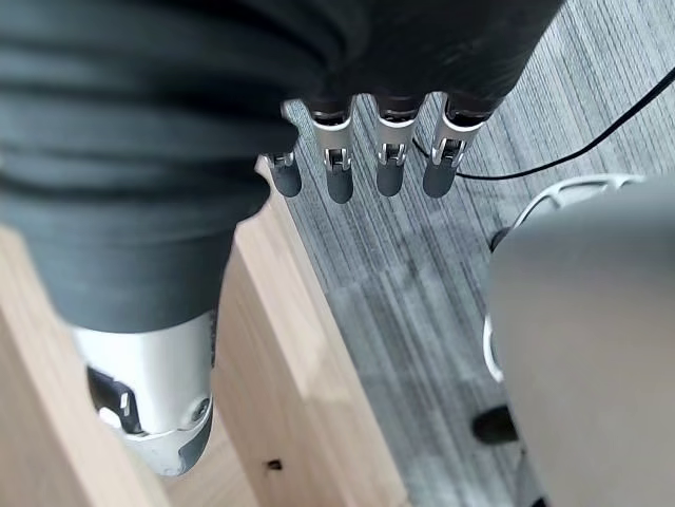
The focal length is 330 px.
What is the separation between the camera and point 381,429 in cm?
72.2

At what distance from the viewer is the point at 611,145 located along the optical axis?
49.8cm

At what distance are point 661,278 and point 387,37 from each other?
0.420ft

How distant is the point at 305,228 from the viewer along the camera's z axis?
714 mm

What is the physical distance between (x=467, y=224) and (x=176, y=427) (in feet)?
1.988

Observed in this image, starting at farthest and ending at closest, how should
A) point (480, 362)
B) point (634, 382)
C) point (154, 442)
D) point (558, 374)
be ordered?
point (480, 362) > point (558, 374) > point (634, 382) > point (154, 442)

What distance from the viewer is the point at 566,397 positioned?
0.134 meters

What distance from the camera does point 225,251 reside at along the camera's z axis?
6.7 centimetres

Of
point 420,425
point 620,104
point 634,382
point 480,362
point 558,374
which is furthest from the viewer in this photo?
point 420,425

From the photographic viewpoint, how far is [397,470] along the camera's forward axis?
27.98 inches

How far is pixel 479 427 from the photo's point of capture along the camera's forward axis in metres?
0.636

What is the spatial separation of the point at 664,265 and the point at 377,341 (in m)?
0.599

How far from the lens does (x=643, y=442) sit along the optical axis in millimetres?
105

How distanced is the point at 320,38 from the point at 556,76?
630 mm

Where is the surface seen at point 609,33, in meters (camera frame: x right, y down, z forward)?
(0.419, -0.342, 0.475)

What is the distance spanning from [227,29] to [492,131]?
61.9 cm

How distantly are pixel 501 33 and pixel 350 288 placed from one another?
635mm

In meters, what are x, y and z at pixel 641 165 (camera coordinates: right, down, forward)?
(0.475, -0.152, 0.489)

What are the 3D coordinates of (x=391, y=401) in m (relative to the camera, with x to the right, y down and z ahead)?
(0.150, 0.283, 0.705)

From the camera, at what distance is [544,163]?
534 millimetres

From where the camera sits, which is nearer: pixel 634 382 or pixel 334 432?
pixel 634 382

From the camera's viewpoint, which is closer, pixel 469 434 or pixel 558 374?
pixel 558 374

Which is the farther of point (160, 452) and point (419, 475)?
point (419, 475)
